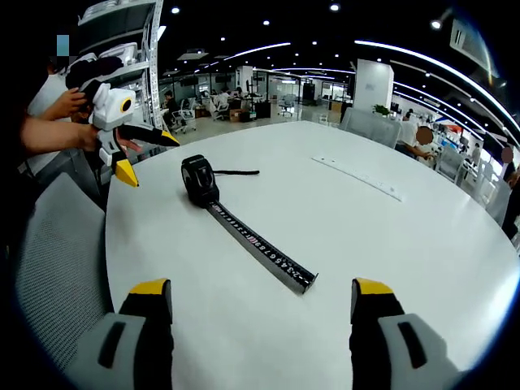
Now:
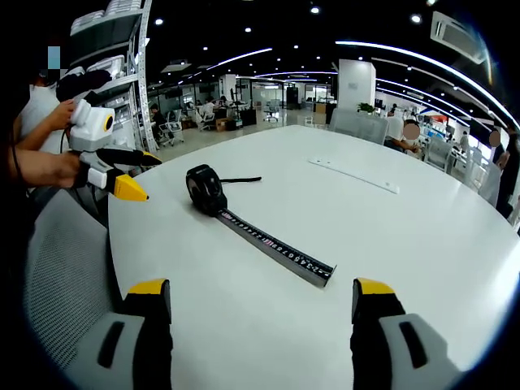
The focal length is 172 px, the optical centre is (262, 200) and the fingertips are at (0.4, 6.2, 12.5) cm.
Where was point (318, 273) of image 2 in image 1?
[298, 279]
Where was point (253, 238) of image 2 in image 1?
[238, 234]
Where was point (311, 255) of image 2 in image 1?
[293, 259]
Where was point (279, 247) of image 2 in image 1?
[262, 246]
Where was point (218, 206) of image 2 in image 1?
[210, 198]
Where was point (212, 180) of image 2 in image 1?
[204, 171]
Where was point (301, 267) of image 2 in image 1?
[281, 270]
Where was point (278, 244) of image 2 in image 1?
[262, 242]
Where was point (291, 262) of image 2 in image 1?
[271, 264]
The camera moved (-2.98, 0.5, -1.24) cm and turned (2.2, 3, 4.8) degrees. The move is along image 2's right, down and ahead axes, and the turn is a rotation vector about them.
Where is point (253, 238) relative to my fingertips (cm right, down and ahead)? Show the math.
Same point in image 1: (238, 234)
Lens distortion: small
With the camera's turn undone = (238, 234) rotated by (-2.2, -3, -4.8) degrees = (232, 244)
Shift in x = 232 - 253 = -21 px
Pixels from centre = 232 - 262 = -30 px
Depth = (focal length * move right - pixels from centre * move ahead) / shift = (172 * (-2.98) - (-30) * (-1.24)) / (-21) = (-512.56 - 37.2) / (-21) = -549.76 / (-21) = 26.2 cm
Right of the camera: about -1.5 cm
Down from the camera: about 5.9 cm
From the fingertips = (right, down, depth) - fingertips = (-1.5, 5.9, 26.2) - (0.4, 6.2, 12.5) = (-1.9, -0.3, 13.7) cm
Between the fingers? no
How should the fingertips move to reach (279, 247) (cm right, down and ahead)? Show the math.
Same point in image 1: (262, 246)
Lens distortion: small
With the camera's turn undone = (262, 246) rotated by (-2.2, -3, -4.8) degrees = (257, 253)
Shift in x = 257 - 279 = -22 px
Pixels from centre = 257 - 262 = -5 px
Depth = (focal length * move right - pixels from centre * move ahead) / shift = (172 * (-2.98) - (-5) * (-1.24)) / (-22) = (-512.56 - 6.2) / (-22) = -518.76 / (-22) = 23.6 cm
Right of the camera: about 2.3 cm
Down from the camera: about 6.6 cm
From the fingertips = (right, down, depth) - fingertips = (2.3, 6.6, 23.6) - (0.4, 6.2, 12.5) = (1.9, 0.4, 11.1) cm
Between the fingers? no
